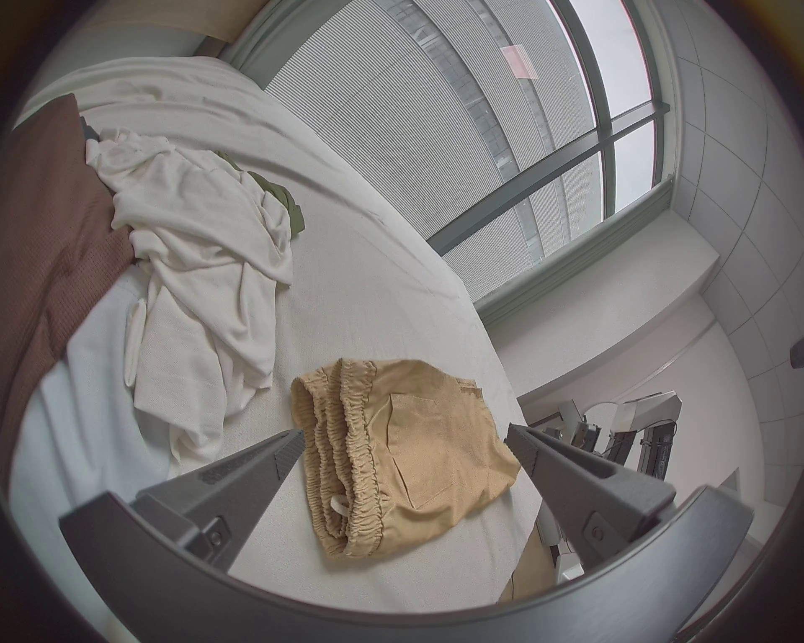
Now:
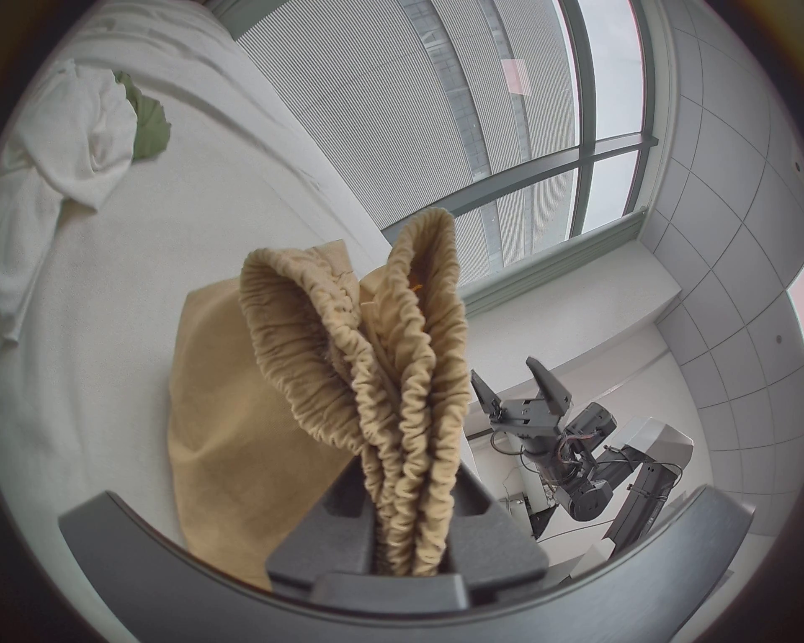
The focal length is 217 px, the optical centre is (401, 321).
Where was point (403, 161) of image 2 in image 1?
[438, 176]
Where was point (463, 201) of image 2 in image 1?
[498, 203]
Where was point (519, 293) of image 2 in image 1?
[563, 279]
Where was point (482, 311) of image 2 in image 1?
[530, 301]
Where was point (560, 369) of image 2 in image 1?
[612, 350]
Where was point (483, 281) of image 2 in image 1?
[527, 273]
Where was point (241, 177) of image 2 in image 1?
[346, 235]
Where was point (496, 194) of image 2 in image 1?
[528, 191]
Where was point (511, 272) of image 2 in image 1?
[553, 260]
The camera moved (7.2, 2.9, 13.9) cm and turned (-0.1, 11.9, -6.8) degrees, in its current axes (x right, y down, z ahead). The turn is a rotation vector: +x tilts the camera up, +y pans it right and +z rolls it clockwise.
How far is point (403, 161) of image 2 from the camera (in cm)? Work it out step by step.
In image 1: (438, 176)
Lens distortion: too large to triangulate
Depth ~ 100.6 cm
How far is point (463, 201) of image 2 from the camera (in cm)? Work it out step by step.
In image 1: (498, 203)
Lens distortion: too large to triangulate
Depth ~ 119.4 cm
